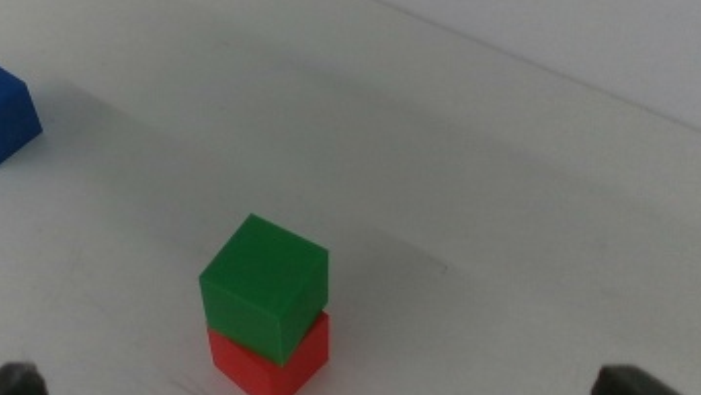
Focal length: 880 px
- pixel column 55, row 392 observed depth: 20.1 in
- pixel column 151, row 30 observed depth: 28.4 in
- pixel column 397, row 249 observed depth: 23.3 in
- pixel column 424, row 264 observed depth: 23.0 in
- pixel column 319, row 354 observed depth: 20.3 in
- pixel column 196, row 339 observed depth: 21.2 in
